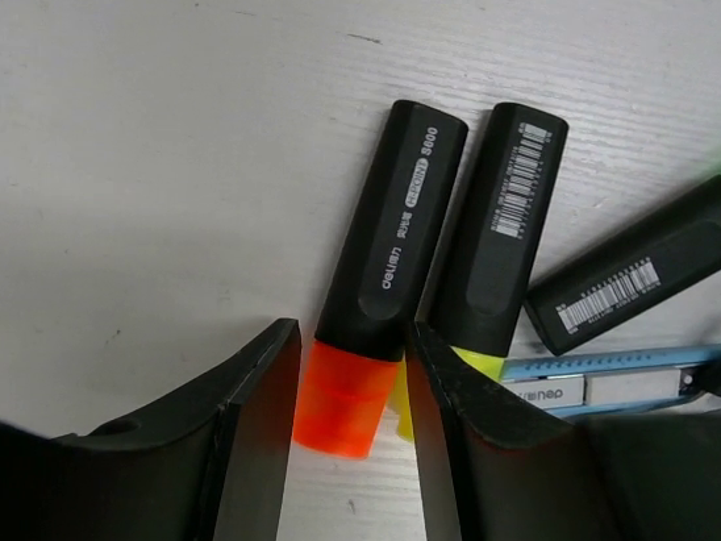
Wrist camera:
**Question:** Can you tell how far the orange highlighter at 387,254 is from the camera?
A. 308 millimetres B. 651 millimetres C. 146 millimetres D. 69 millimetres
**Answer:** C

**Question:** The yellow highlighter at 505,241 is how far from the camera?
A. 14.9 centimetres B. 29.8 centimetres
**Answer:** A

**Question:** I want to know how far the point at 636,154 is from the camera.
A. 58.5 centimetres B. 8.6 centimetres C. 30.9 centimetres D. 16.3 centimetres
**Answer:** D

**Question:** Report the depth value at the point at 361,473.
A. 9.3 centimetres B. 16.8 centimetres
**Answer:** B

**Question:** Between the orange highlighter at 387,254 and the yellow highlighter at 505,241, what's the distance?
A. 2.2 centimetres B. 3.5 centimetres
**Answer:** B

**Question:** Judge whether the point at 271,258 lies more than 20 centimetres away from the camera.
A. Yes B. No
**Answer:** B

